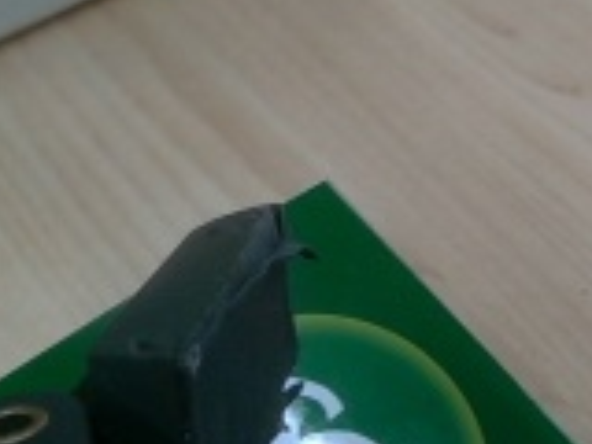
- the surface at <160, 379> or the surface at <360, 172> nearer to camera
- the surface at <160, 379>
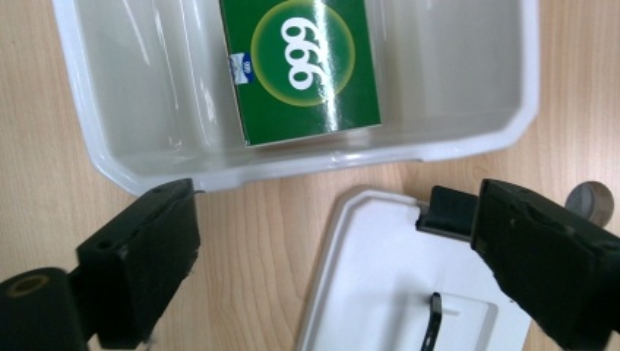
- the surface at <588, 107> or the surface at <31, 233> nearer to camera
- the surface at <31, 233>
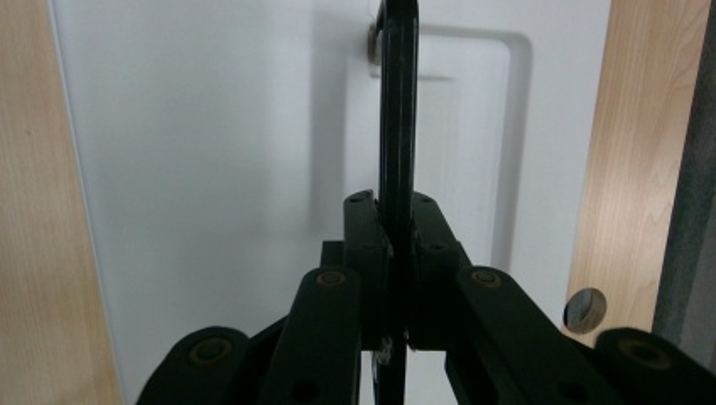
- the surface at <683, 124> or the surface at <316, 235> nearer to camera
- the surface at <316, 235>
